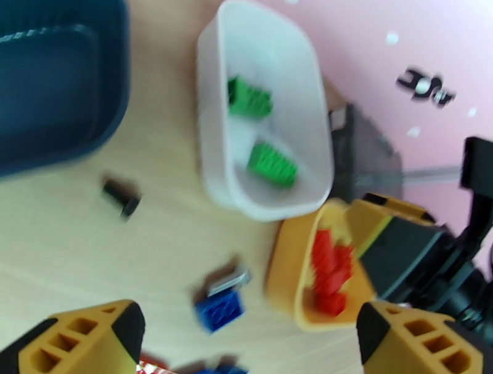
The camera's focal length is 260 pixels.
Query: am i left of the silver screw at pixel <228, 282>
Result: no
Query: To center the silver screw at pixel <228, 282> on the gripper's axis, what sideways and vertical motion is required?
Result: 2.3cm left and 12.0cm down
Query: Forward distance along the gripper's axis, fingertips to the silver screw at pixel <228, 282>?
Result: 13.1cm
